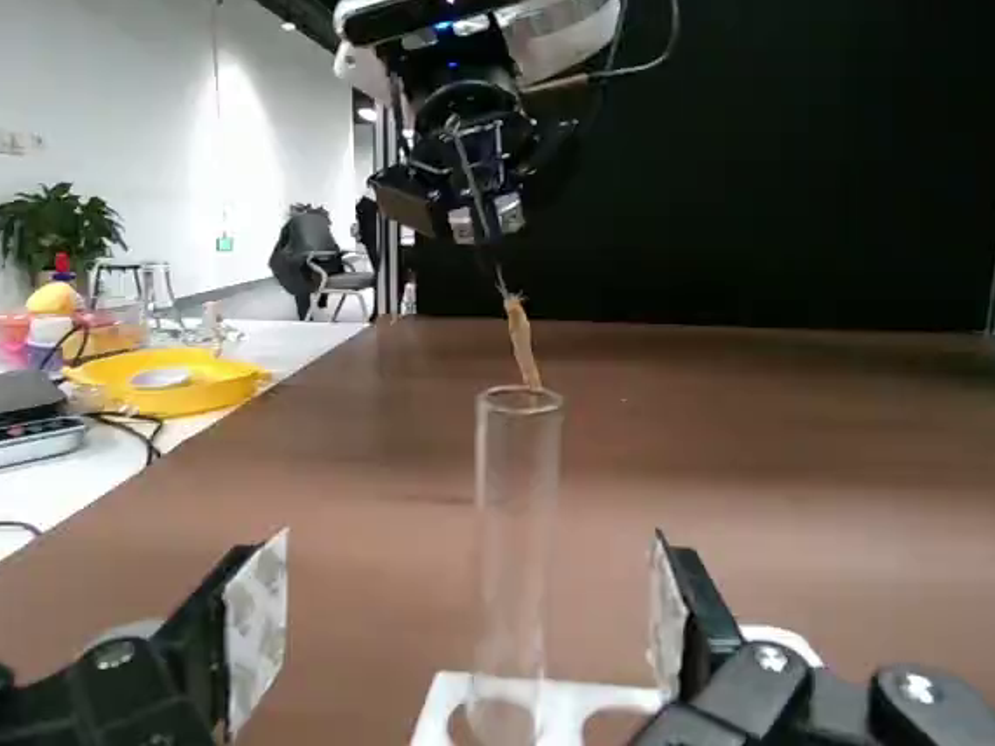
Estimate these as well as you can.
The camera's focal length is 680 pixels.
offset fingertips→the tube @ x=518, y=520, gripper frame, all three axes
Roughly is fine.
Right 1 centimetre; up 1 centimetre; back 1 centimetre
